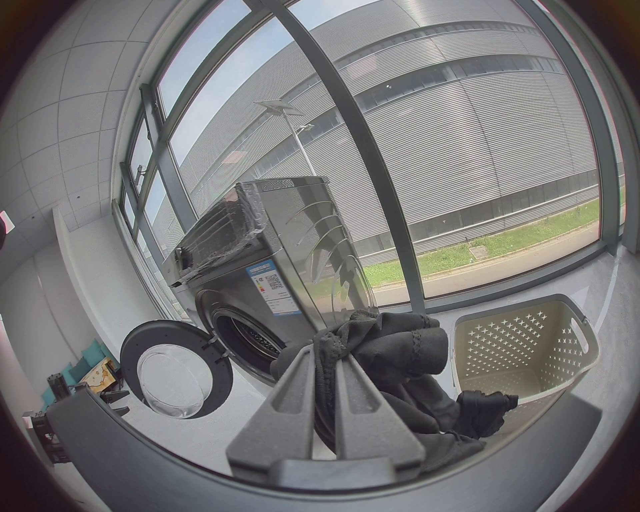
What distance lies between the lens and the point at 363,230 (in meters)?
0.845

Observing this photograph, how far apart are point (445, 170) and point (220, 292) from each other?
91.6cm

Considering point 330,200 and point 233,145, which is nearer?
point 330,200

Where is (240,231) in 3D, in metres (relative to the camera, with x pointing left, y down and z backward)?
(0.125, -0.036, -0.253)

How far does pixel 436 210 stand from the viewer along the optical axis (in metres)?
0.682

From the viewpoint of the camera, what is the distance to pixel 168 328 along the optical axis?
45.4 centimetres

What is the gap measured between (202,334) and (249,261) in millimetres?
486

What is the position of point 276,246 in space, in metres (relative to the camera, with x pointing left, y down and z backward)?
(0.070, -0.015, -0.274)

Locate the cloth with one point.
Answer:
(393, 352)

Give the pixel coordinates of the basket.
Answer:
[526,339]

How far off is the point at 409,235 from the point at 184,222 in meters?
1.661

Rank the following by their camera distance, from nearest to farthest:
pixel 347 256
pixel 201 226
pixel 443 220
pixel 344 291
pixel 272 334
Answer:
pixel 201 226 → pixel 272 334 → pixel 344 291 → pixel 347 256 → pixel 443 220

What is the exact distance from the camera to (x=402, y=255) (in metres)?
0.700

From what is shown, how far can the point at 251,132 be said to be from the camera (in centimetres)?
84.6

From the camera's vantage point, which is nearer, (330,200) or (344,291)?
(344,291)

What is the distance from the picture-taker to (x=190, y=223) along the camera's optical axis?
1.290 metres

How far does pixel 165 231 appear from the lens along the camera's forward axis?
5.655ft

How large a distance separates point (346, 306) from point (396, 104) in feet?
2.658

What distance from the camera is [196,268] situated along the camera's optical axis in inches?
14.12
